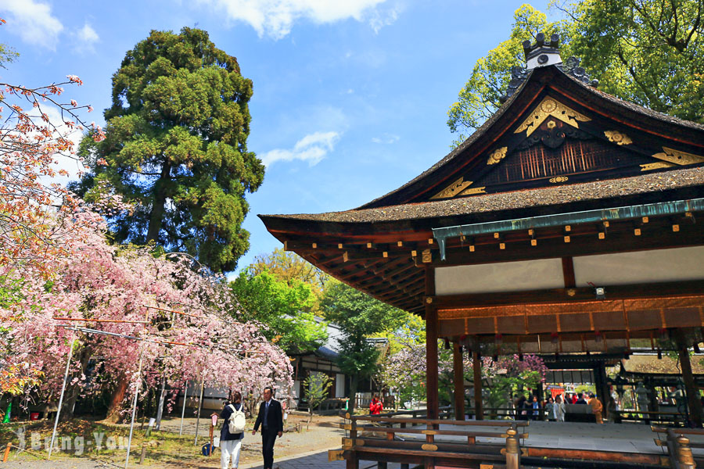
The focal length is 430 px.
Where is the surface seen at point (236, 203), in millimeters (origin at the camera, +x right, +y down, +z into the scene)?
(-5766, -1544, 21562)

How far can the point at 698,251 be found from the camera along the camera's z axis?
6.04 metres

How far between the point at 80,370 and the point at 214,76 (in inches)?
626

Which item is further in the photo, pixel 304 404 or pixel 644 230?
pixel 304 404

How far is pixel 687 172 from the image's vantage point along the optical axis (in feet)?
20.1

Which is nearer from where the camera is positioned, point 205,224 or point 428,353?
point 428,353

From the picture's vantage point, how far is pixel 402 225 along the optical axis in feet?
21.0

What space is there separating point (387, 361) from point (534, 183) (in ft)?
60.5

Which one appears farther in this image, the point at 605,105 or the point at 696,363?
the point at 696,363

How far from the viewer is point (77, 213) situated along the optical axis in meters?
14.2

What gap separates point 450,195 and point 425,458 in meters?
4.56

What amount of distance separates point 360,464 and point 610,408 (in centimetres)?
1176

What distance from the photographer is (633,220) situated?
5.68 metres

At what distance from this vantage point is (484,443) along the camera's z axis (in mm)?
6031

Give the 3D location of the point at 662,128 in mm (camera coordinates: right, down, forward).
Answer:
(5029, -1718, 6996)

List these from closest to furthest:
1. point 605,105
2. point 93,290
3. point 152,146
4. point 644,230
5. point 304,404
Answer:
point 644,230 < point 605,105 < point 93,290 < point 152,146 < point 304,404

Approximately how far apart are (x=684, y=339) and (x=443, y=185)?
20.6ft

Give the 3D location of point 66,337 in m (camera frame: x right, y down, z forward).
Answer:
(-8.11, 2.92, 12.23)

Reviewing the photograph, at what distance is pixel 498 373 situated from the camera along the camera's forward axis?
17.9m

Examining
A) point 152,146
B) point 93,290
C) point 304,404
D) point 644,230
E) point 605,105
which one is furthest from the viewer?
point 304,404

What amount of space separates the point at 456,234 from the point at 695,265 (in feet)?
11.2

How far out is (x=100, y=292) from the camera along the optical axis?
12898 mm

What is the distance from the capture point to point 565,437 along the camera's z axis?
7578 mm
